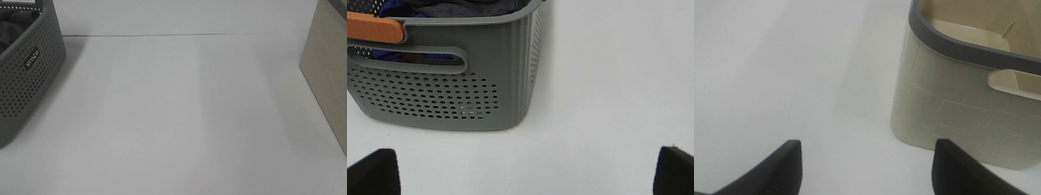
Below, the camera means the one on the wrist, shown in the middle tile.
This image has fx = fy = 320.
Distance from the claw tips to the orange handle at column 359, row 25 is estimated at 0.236 m.
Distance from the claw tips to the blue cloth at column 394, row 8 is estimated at 0.445 m.
